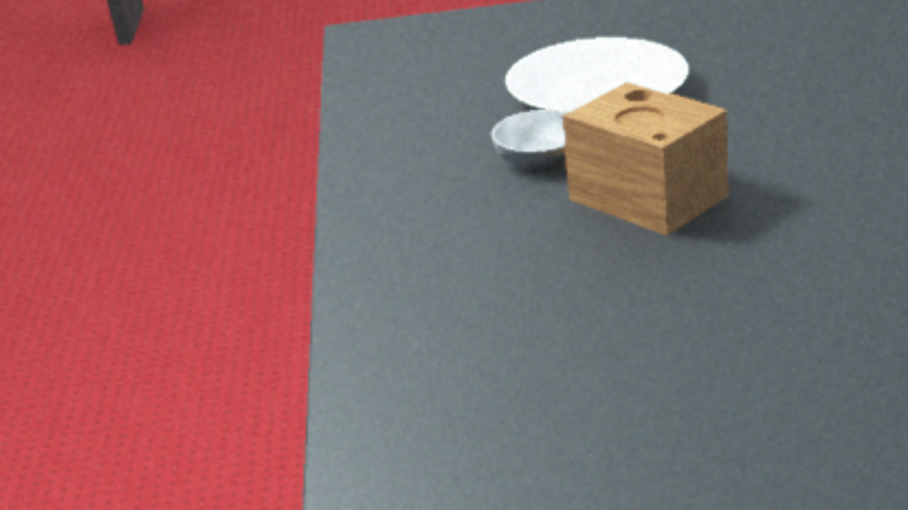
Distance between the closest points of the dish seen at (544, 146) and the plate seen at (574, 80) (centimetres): 0.7
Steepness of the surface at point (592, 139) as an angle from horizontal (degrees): 89
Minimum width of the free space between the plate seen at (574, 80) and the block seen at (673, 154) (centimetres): 5.9
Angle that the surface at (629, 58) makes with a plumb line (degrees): 59
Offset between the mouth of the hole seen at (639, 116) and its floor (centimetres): 0.4
